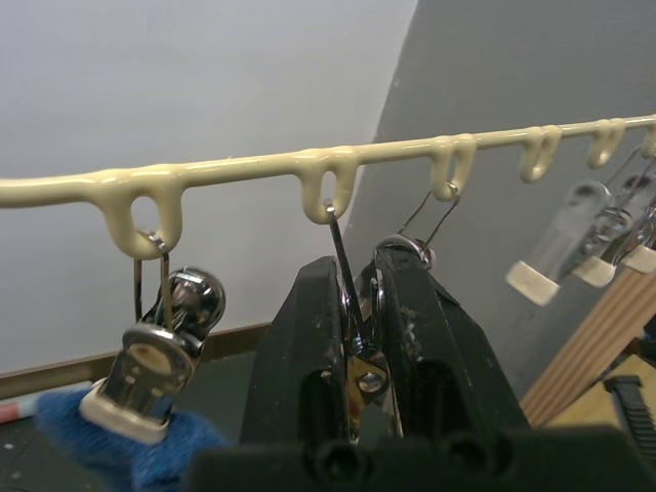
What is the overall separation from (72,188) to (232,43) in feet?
2.248

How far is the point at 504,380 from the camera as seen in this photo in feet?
0.205

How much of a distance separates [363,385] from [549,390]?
1.570ft

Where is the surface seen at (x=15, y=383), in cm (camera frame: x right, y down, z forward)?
(-63.6, 28.7, 79.7)

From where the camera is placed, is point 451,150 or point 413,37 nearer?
point 451,150

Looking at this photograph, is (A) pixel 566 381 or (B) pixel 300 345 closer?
(B) pixel 300 345

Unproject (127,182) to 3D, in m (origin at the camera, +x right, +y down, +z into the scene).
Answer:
(-0.044, -0.013, 0.087)

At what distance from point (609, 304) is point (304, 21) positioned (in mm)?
643

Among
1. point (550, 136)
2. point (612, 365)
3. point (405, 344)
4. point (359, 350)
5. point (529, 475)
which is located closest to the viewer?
point (529, 475)

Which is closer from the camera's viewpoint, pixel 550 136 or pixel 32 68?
pixel 550 136

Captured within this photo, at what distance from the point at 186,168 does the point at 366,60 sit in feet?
2.677

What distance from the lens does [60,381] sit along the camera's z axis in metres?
0.845

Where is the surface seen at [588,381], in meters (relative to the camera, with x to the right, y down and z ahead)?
(0.294, 0.159, 0.452)

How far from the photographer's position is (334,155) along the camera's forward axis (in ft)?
0.343

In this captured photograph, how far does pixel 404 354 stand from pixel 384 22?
864 mm

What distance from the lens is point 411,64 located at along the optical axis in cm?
81.6

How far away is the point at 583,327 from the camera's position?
448 mm

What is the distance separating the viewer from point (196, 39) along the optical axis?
64.6 cm

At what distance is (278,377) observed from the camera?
0.063 metres

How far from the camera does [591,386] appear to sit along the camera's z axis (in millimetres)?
445

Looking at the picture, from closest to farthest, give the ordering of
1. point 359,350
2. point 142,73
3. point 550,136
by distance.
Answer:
point 359,350
point 550,136
point 142,73

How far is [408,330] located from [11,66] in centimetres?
71.1

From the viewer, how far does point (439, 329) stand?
68mm
